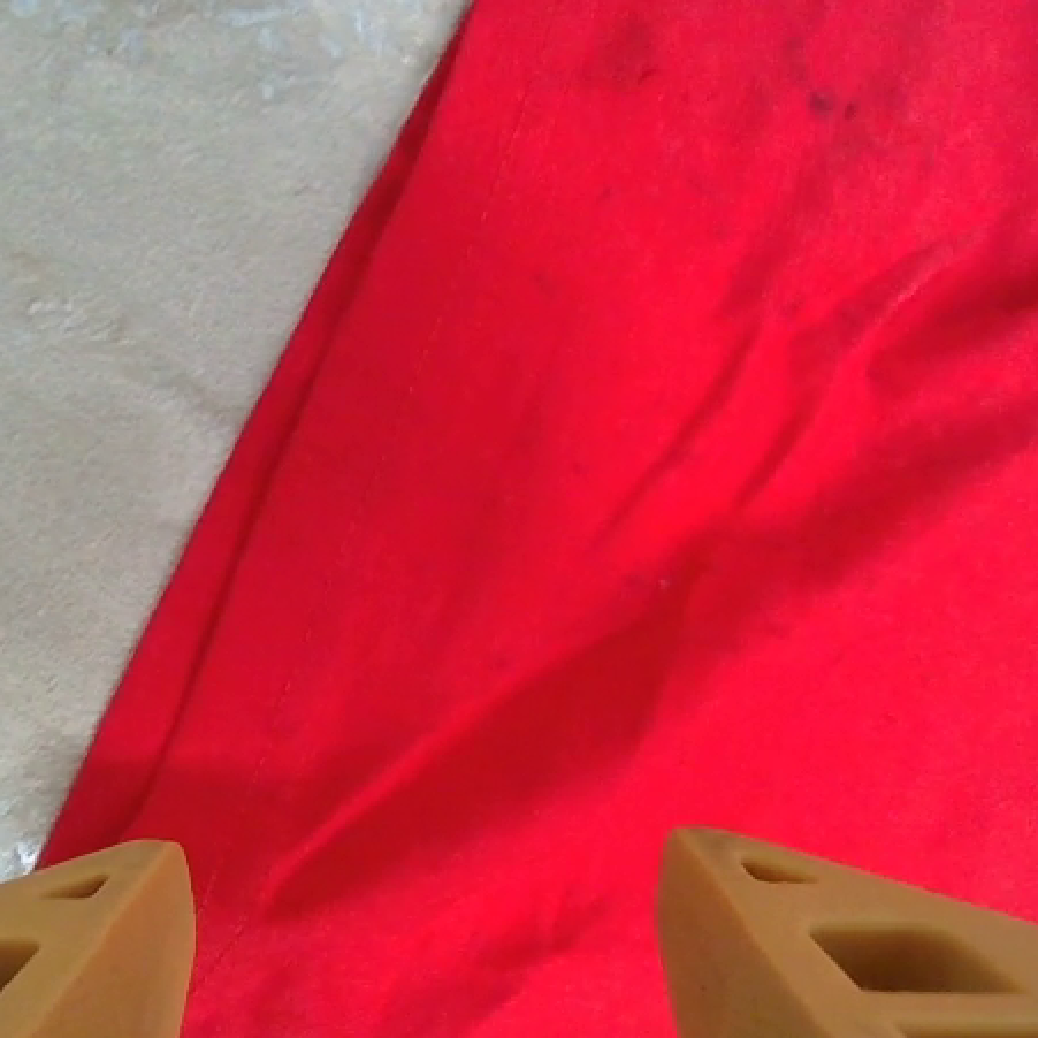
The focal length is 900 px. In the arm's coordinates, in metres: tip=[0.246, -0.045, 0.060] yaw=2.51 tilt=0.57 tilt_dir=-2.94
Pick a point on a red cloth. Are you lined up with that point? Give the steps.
Red cloth: pixel (691, 472)
Where the gripper would land: (307, 769)
Error right in the image ≈ 0.066 m
Error up in the image ≈ 0.044 m
Image right, in the arm's axes = (cos(yaw), sin(yaw)) = (cos(2.51), sin(2.51)) = (-0.807, 0.590)
Image up, in the arm's axes = (-sin(yaw), cos(yaw)) = (-0.590, -0.807)
Move = error right × image right + error up × image up = 0.066 × (-0.807, 0.590) + 0.044 × (-0.590, -0.807) = (-0.079, 0.003) m
New position = tip + move = (0.246, -0.045) + (-0.079, 0.003) = (0.167, -0.042) m
Length of the move = √((-0.079)² + 0.003²) = 0.079 m
Lined up (within 0.02 m)? 0.079 ≥ 0.02, so no
